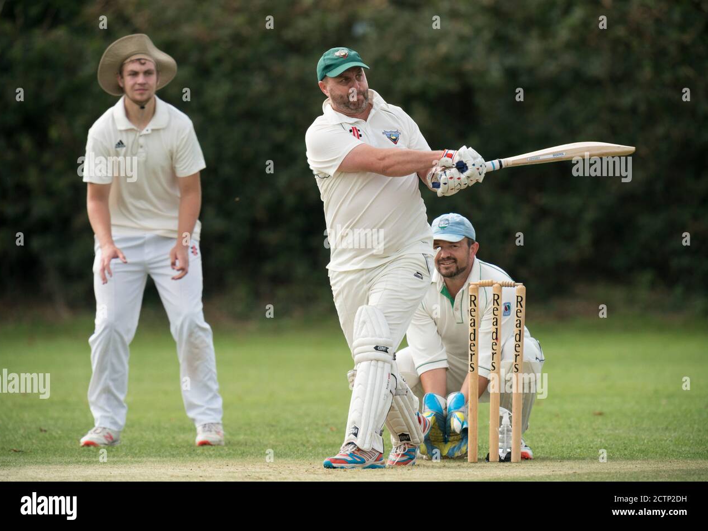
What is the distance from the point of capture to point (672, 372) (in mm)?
17641

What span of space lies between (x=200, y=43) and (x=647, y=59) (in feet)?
18.5

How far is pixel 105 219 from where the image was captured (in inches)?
450

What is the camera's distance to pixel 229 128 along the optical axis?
25.5m

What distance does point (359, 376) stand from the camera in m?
8.74

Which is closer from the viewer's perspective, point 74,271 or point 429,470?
point 429,470

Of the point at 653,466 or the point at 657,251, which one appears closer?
the point at 653,466

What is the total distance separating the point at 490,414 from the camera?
363 inches

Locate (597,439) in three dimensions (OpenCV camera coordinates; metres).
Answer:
(1.35, 0.96, 11.16)

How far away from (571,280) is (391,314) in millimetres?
17629

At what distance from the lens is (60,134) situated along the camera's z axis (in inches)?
997

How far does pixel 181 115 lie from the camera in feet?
39.5

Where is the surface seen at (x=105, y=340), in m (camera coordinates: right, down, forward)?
(-1.39, 0.42, 11.28)

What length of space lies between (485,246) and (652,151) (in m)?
2.41

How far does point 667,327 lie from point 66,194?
7662mm

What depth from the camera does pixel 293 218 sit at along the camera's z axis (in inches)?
1019

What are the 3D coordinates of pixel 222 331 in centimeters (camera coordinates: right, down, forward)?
(-166, 84, 2553)

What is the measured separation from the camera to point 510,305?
10117 millimetres

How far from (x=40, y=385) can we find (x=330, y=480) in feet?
31.7

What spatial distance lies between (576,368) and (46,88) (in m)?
9.36

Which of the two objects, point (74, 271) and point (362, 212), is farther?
point (74, 271)
